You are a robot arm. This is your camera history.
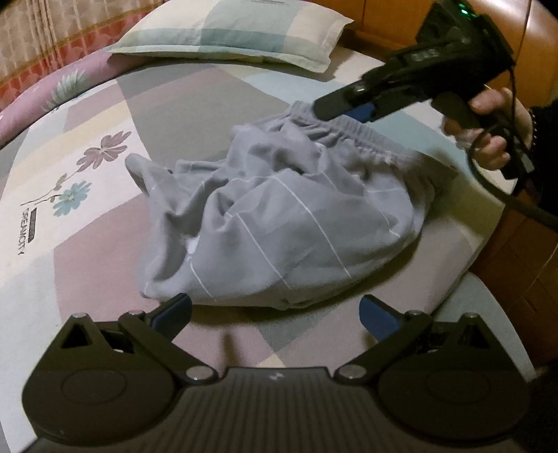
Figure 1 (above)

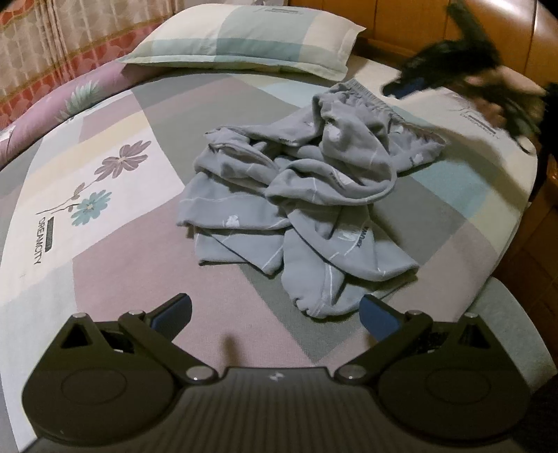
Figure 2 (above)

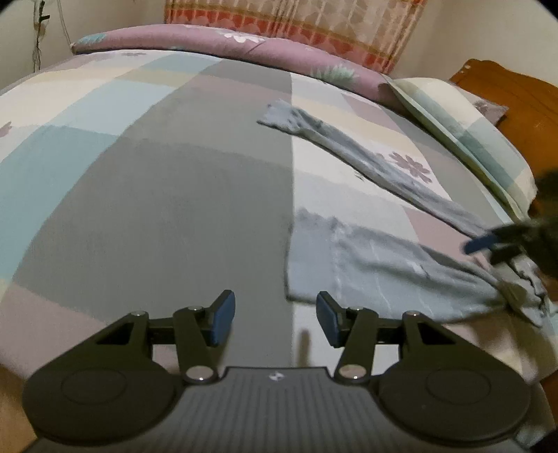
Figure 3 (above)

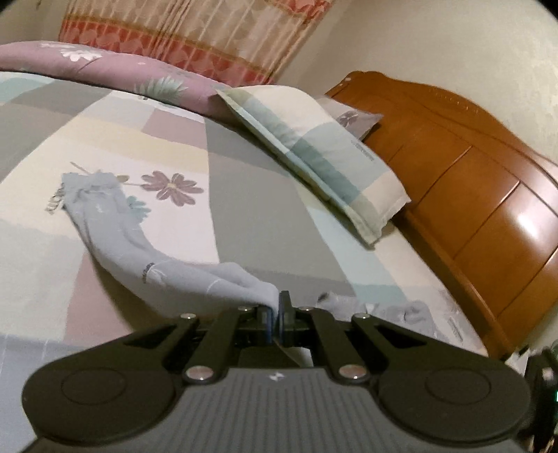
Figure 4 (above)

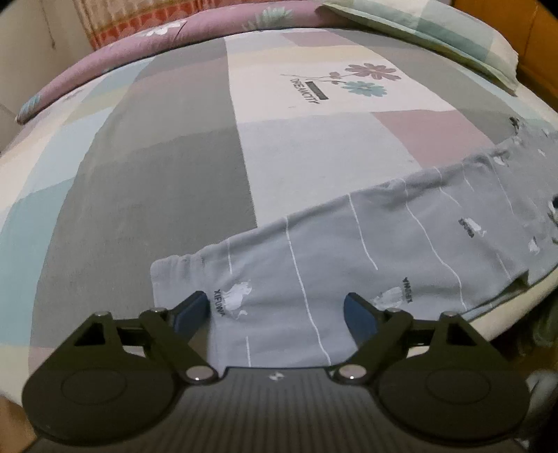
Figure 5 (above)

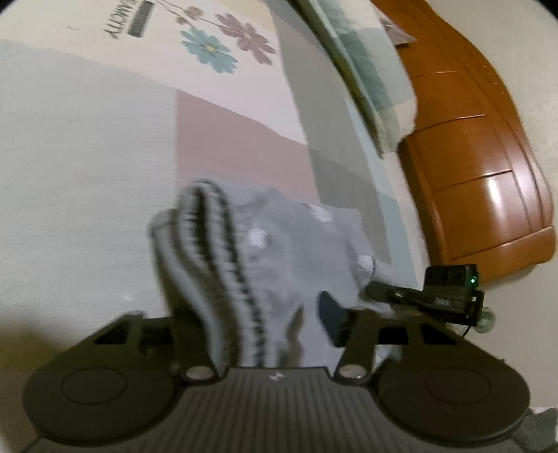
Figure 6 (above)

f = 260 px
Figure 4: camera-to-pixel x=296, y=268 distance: 40.7cm
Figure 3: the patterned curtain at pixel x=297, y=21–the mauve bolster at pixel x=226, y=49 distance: 165.8cm
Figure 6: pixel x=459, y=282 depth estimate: 29.2cm
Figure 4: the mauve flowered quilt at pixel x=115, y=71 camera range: 61.7cm
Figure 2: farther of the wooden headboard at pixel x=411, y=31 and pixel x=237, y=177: the wooden headboard at pixel x=411, y=31
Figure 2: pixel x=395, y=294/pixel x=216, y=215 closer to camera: pixel x=395, y=294
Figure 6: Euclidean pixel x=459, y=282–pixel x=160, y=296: 35.9cm
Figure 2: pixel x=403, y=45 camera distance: 58.7cm
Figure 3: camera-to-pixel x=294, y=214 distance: 26.7cm
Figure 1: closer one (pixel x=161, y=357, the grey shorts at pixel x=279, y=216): pixel x=161, y=357
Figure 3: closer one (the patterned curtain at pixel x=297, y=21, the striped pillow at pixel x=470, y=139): the striped pillow
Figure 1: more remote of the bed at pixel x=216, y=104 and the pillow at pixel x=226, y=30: the pillow
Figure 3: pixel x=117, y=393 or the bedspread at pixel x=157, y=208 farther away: the bedspread at pixel x=157, y=208
